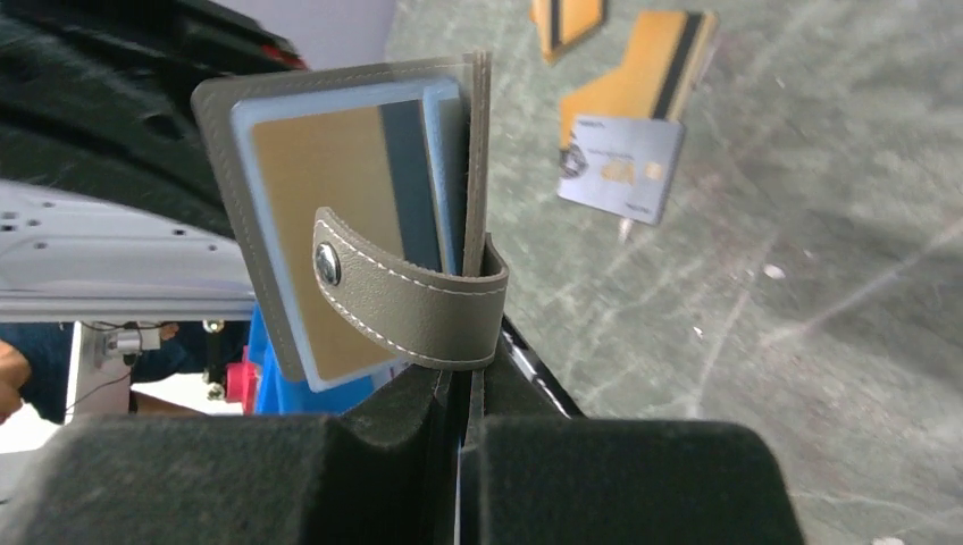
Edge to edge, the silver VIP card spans 2.1 inches.
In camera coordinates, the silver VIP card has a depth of 11.3 inches.
